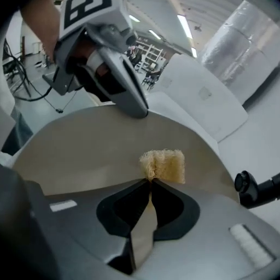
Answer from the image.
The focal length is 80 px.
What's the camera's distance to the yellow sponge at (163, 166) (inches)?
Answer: Close to 4.5 in.
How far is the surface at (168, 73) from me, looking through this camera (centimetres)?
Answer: About 34.9 cm from the camera.
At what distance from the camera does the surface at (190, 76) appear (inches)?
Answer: It's roughly 11.6 in from the lens.
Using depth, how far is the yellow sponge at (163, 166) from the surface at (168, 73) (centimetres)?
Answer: Close to 47.5 cm.
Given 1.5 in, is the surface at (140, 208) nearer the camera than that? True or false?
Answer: False.
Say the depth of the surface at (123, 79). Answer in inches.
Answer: Around 2.9 in.
